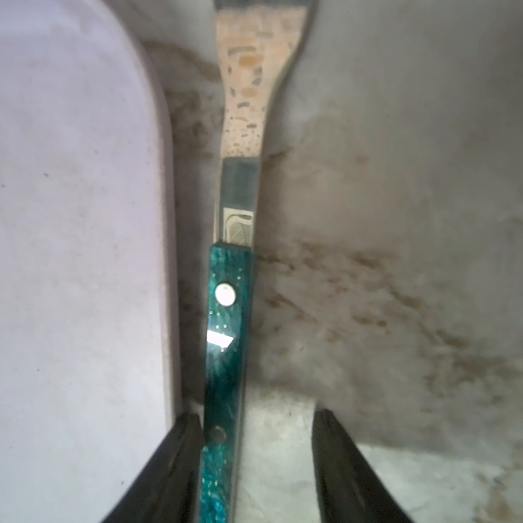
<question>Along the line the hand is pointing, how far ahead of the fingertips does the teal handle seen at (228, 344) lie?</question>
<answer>Around 6 mm.</answer>
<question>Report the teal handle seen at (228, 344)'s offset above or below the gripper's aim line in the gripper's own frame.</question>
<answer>Up: 27 mm.</answer>
